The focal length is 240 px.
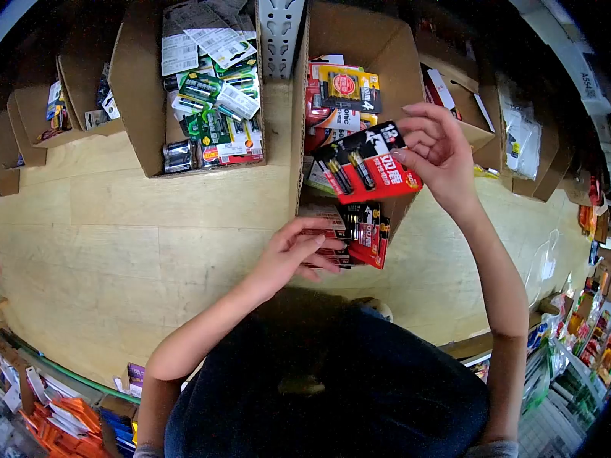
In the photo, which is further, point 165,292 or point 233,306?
point 165,292

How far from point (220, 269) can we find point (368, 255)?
0.30 m

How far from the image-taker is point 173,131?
386mm

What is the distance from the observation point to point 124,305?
0.43 metres

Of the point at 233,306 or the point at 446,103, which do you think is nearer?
the point at 233,306

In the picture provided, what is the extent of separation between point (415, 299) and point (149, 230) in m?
0.66

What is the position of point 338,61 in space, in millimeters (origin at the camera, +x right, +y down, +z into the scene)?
(69, -315, 357)

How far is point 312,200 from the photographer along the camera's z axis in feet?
1.46

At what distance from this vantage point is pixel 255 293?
242mm

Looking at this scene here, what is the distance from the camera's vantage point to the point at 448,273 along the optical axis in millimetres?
567

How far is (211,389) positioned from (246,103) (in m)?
0.64

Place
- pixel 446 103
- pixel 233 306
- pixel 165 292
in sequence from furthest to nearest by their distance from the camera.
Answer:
pixel 165 292, pixel 446 103, pixel 233 306

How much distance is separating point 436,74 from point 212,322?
554mm

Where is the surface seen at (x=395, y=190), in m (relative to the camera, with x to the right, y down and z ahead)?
(0.104, -0.045, 0.253)

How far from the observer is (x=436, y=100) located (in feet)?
1.15

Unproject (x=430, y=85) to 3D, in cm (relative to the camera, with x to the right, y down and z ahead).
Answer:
(25.5, -28.4, 35.4)

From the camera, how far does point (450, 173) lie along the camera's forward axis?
0.610 feet

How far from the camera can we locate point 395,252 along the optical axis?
500 mm

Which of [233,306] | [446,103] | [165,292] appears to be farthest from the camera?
[165,292]

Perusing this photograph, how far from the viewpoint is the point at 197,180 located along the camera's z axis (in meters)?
0.42

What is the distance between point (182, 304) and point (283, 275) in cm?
33.7

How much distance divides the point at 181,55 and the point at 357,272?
1.866 ft
